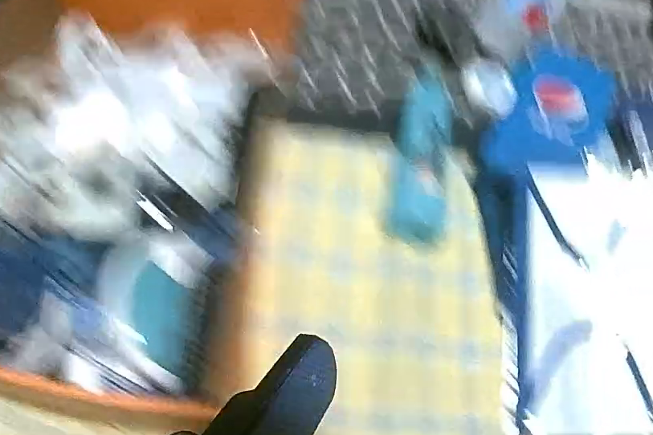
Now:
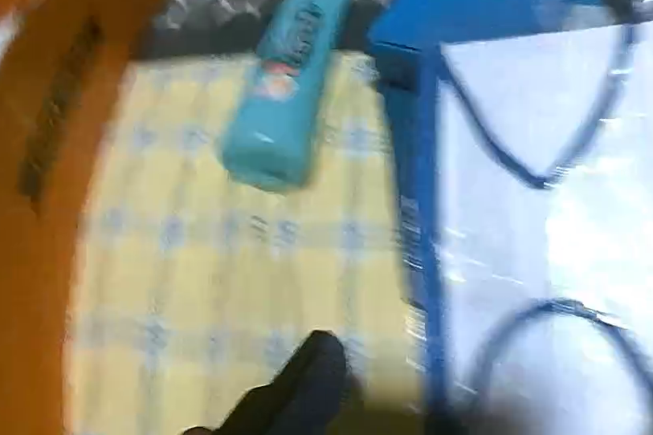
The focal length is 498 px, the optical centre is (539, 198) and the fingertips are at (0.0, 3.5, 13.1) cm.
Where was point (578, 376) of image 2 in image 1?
[601, 376]
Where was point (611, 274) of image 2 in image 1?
[618, 317]
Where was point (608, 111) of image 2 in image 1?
[623, 224]
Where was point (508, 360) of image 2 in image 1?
[564, 364]
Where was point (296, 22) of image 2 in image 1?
[425, 131]
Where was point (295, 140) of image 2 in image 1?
[437, 217]
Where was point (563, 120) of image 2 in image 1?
[598, 227]
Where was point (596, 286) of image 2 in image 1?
[610, 323]
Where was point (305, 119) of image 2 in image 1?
[439, 203]
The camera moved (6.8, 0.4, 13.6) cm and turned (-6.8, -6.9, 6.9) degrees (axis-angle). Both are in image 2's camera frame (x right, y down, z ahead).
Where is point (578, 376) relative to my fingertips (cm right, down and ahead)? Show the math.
Match in image 1: (601, 376)
Lens distortion: small
Without the rotation = (601, 376) rotated by (6.8, 6.9, -6.9) degrees = (677, 303)
Disparity in x = 677 − 578 = 99 px
Pixels from centre = 677 − 539 = 138 px
Depth = (focal length × move right − pixels from centre × move ahead) / disparity = (498 × 6.8 − 138 × 13.6) / 99 = (3386.4 − 1876.8) / 99 = 1509.6 / 99 = 15.2 cm
Right of the camera ≈ 1.3 cm
Down from the camera ≈ 5.7 cm
From the fingertips = (right, down, depth) − fingertips = (1.3, 5.7, 15.2) − (0.0, 3.5, 13.1) = (1.3, 2.2, 2.1) cm
Would the fingertips close on that exact spot? no
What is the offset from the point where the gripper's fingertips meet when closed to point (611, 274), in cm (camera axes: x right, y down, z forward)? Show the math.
Match in image 1: (618, 317)
Lens distortion: small
Without the rotation = (618, 317) rotated by (6.8, 6.9, -6.9) degrees = (689, 245)
Disparity in x = 689 − 611 = 78 px
Pixels from centre = 689 − 539 = 150 px
Depth = (focal length × move right − pixels from centre × move ahead) / disparity = (498 × 6.8 − 150 × 13.6) / 78 = (3386.4 − 2040) / 78 = 1346.4 / 78 = 17.3 cm
Right of the camera = (x − centre x) × depth / focal length = (611 − 539) × 17.3 / 498 = 2.5 cm
Down from the camera = (y − centre y) × depth / focal length = (274 − 198) × 17.3 / 498 = 2.6 cm
From the fingertips = (right, down, depth) − fingertips = (2.5, 2.6, 17.3) − (0.0, 3.5, 13.1) = (2.5, -0.9, 4.2) cm
Would the fingertips close on that exact spot? no
